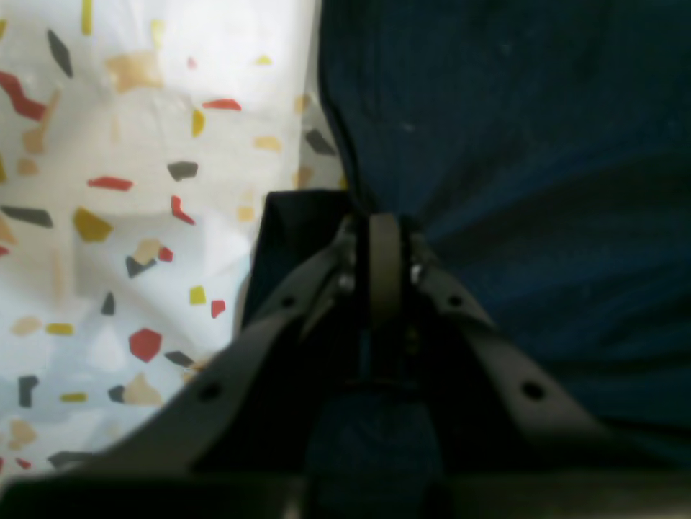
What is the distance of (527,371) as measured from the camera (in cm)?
6.4

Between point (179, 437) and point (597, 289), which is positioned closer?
point (179, 437)

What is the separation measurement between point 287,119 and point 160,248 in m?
0.069

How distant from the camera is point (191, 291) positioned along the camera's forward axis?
0.161 metres

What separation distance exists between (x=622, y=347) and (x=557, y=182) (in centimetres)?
7.9

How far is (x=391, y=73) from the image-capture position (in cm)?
13.7

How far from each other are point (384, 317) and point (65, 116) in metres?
0.133

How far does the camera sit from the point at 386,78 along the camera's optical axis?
13.7 centimetres

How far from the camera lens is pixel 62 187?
149 mm

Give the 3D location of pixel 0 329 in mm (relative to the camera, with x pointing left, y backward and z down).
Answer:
(132, -159, 27)

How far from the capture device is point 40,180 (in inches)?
5.83

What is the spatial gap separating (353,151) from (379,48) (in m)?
0.036

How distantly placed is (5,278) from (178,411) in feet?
0.455

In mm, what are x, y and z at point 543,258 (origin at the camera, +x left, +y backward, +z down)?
(-80, -151, 0)

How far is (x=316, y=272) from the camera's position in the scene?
97 millimetres

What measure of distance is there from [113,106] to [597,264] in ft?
0.633

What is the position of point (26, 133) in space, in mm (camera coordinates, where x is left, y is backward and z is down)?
(110, -144, -44)

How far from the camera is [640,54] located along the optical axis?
0.456 ft

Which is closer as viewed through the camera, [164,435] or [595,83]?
[164,435]

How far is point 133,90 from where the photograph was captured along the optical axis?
14.3 cm

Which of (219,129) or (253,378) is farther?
(219,129)
